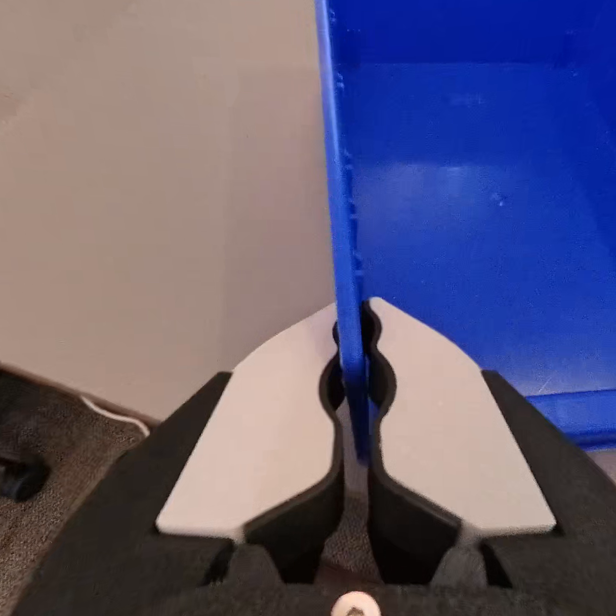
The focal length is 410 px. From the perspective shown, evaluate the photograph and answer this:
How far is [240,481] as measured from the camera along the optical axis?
70 millimetres

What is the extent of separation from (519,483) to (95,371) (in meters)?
0.194

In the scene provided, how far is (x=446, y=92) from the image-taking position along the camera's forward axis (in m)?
0.283

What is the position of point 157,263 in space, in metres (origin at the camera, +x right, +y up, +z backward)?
(-0.077, 0.022, -0.233)

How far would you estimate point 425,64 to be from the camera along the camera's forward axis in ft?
0.976

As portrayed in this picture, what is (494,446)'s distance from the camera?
7.0cm

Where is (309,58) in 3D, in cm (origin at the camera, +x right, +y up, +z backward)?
(0.5, 18.1, -31.5)

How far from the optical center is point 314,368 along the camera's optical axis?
0.314 ft

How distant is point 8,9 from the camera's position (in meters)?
0.399

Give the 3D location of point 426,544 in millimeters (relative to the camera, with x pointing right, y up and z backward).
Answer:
(21, -40, -64)

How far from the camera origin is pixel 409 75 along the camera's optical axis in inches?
11.56

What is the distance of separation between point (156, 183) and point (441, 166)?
0.565 ft

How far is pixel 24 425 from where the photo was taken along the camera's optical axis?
915 millimetres

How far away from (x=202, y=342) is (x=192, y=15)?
0.278 meters

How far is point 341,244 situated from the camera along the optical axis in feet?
0.380

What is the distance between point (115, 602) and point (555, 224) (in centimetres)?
25.7
